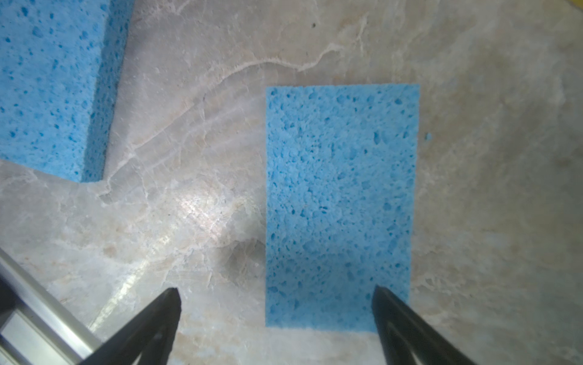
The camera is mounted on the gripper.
How wide do my fingers need to spread to hold the light blue foam sponge at pixel (343, 132)? Roughly is fine. Use a full sentence. Width-wise, the light blue foam sponge at pixel (343, 132) comes in at 7cm.
I'd like the real length of the light blue foam sponge at pixel (343, 132), please. Roughly is fine. Use a full sentence. The object referred to as the light blue foam sponge at pixel (343, 132) is roughly 12cm long.
